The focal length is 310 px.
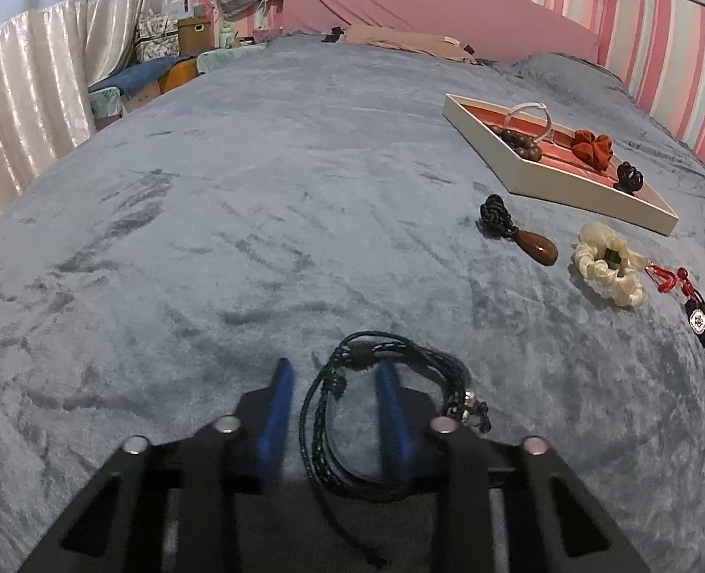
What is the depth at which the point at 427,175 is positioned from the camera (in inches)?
9.86

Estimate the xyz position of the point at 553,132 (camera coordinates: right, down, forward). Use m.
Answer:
(0.351, -0.262, 0.413)

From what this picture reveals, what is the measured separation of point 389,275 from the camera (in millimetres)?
164

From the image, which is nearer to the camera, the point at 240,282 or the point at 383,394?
the point at 383,394

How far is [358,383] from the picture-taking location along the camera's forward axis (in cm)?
12.3

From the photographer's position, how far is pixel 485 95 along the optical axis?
1.929 ft

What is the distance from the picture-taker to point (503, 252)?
0.190 m

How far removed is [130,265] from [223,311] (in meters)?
0.074

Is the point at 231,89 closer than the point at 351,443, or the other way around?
the point at 351,443

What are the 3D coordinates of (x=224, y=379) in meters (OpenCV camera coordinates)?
(-0.051, 0.038, 0.115)

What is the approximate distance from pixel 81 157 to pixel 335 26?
1686mm

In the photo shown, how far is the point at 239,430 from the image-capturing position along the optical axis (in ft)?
0.231

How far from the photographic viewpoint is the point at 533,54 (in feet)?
3.924

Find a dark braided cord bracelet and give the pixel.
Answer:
(333, 438)

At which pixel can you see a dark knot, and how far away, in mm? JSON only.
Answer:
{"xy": [521, 234], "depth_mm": 201}

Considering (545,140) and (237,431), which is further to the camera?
(545,140)

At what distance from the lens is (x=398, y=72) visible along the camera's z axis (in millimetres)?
638

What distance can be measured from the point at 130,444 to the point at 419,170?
0.269 m

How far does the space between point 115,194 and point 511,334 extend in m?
0.299
